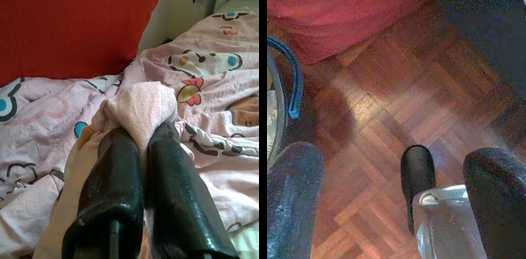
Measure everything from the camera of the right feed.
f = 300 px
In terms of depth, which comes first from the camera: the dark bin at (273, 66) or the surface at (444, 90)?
Out of the dark bin at (273, 66) and the surface at (444, 90), closest to the camera is the dark bin at (273, 66).

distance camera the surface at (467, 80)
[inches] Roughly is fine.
The surface at (467, 80) lies at roughly 26 inches from the camera.

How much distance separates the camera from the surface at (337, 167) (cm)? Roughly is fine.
Along the camera's viewing axis, the surface at (337, 167) is 65 centimetres out.

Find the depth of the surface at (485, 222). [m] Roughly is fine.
The distance from the camera to the surface at (485, 222) is 0.09 metres.

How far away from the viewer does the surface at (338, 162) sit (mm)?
Measured from the camera, the surface at (338, 162) is 647 millimetres away.

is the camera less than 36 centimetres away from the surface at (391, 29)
No

